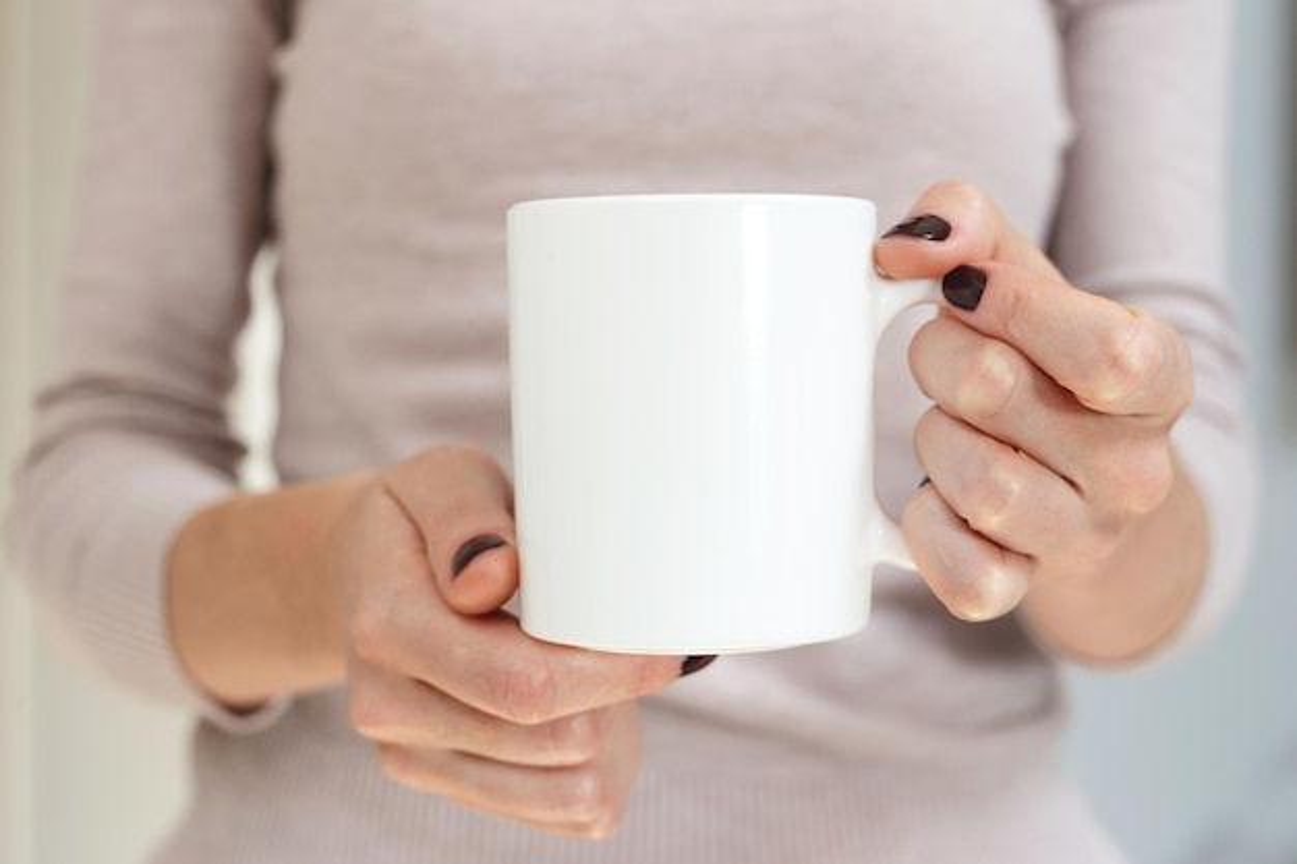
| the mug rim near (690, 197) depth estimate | 49 centimeters |
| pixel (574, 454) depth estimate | 51 centimeters |
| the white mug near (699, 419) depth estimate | 50 centimeters |
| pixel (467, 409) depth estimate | 71 centimeters |
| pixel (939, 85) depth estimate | 70 centimeters |
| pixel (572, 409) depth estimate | 50 centimeters |
